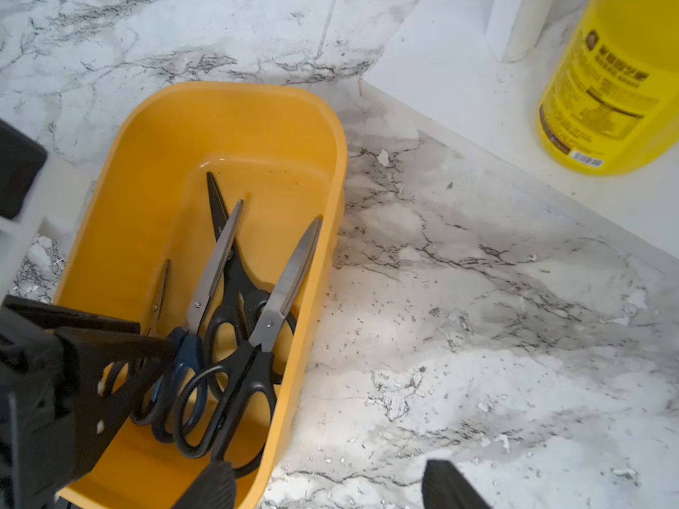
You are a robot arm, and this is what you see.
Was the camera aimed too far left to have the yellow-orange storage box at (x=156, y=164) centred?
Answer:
no
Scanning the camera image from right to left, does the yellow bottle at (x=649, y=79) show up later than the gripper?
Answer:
no
